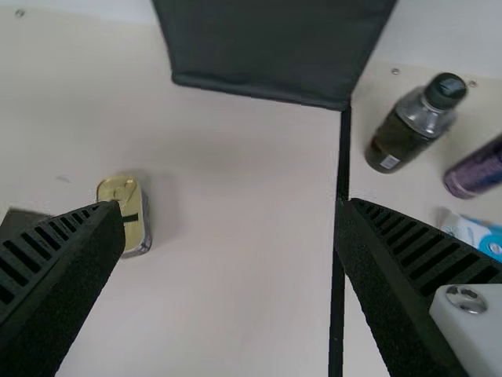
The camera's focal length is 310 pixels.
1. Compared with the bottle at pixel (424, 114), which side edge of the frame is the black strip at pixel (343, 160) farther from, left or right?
Right
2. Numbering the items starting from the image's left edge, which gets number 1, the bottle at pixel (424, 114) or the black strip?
The black strip
